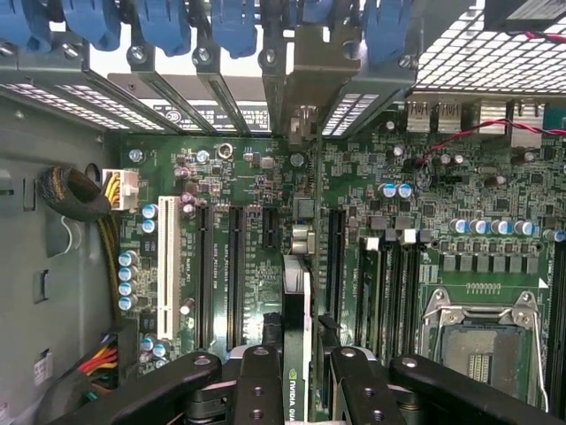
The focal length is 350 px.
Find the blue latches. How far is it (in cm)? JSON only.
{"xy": [169, 22], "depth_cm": 9.3}
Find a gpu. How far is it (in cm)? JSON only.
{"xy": [296, 336], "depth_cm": 13.5}
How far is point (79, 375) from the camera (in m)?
0.17
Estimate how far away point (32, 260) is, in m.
0.15
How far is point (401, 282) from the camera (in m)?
0.22
